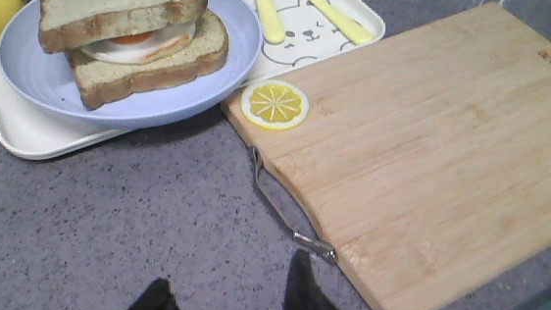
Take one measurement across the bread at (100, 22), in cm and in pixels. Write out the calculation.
True size ~ 11.7 cm
Edge pixels: (40, 22), (191, 22)
Size in the image = 191 - 40 = 151 px
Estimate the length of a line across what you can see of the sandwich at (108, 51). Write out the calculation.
True size ~ 14.7 cm
Edge pixels: (45, 51), (226, 51)
Size in the image = 226 - 45 = 181 px
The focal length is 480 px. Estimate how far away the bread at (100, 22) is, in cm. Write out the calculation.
Depth = focal length * true size / size in the image = 480 * 11.7 / 151 = 37.2 cm
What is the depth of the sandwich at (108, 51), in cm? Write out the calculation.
Depth = focal length * true size / size in the image = 480 * 14.7 / 181 = 39.0 cm
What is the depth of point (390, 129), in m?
0.396
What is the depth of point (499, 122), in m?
0.405
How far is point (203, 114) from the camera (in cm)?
42.1
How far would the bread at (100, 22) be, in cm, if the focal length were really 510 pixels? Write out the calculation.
Depth = focal length * true size / size in the image = 510 * 11.7 / 151 = 39.5 cm
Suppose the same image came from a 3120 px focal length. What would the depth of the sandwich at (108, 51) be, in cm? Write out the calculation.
Depth = focal length * true size / size in the image = 3120 * 14.7 / 181 = 253.4 cm
